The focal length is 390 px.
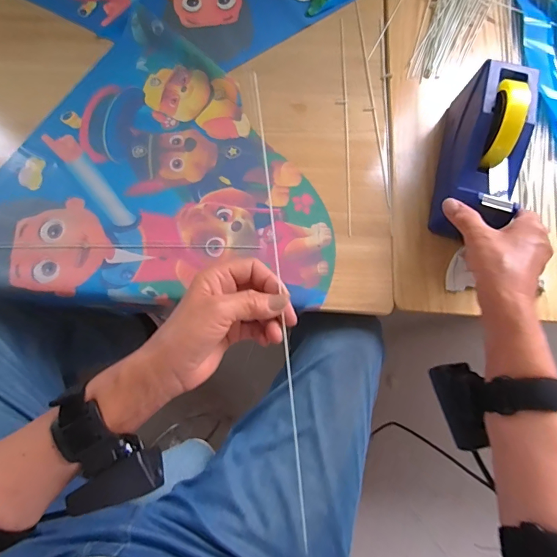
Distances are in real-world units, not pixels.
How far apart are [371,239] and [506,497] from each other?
289 mm

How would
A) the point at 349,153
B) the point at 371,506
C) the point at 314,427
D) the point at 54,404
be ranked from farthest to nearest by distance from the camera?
the point at 371,506
the point at 349,153
the point at 314,427
the point at 54,404

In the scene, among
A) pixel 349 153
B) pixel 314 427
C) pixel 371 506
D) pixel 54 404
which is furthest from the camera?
pixel 371 506

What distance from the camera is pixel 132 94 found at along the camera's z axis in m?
0.53

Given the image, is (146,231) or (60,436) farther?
(146,231)

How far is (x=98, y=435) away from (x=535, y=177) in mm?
587

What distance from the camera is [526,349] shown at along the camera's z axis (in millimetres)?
323

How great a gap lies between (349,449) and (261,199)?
1.053 ft

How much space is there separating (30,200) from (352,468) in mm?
530

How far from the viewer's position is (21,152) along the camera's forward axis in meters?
0.51

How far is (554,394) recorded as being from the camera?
312mm

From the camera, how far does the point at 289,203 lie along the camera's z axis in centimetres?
50.6

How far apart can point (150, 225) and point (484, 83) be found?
1.466ft

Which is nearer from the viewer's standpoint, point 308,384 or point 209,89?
point 308,384

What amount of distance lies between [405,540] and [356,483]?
545mm

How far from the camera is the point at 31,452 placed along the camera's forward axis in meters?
0.29

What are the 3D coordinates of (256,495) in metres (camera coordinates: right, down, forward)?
(-0.026, 0.227, 0.443)

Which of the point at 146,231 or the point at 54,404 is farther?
the point at 146,231

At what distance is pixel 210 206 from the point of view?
19.84 inches

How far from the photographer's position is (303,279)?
48.8cm

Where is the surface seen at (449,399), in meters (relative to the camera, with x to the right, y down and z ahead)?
(0.150, 0.103, 0.365)

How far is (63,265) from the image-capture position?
0.48m

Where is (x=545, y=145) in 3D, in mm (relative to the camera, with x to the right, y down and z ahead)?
(363, -185, 527)
